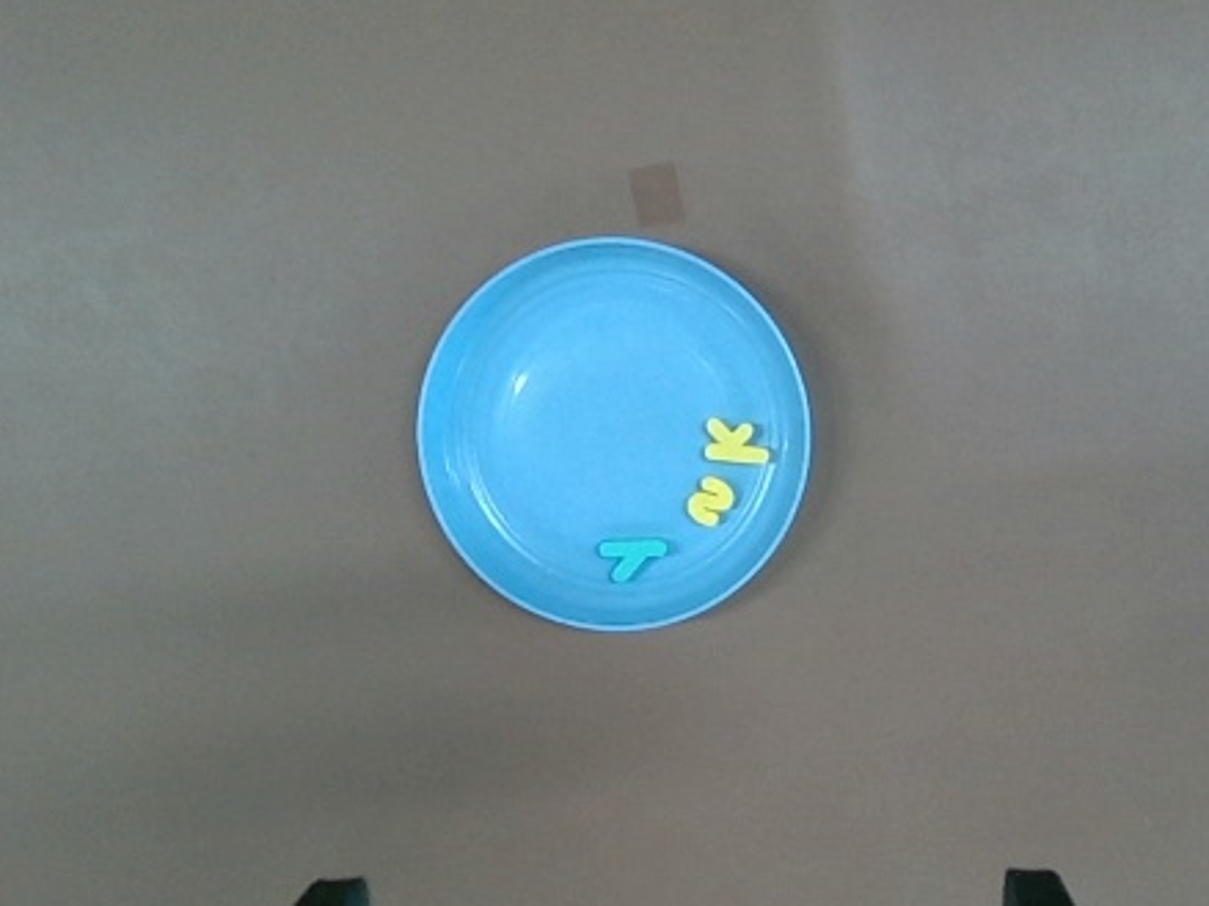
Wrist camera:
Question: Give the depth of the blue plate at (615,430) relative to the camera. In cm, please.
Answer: 55.5cm.

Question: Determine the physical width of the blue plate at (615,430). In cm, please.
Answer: 19.6cm.

